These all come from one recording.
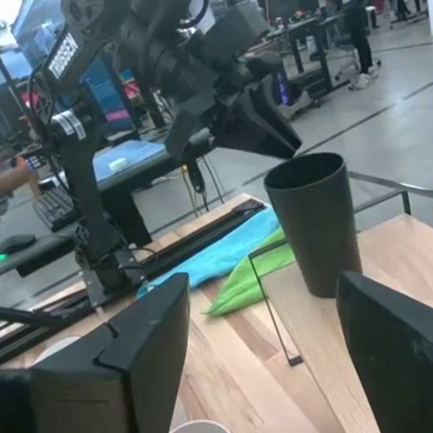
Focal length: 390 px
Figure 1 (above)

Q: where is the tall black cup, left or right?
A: right
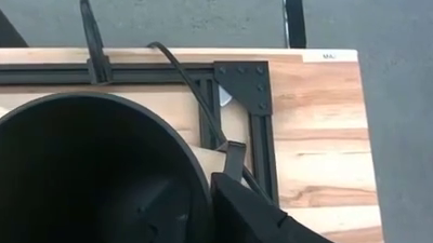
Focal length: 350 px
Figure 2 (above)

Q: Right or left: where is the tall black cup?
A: left
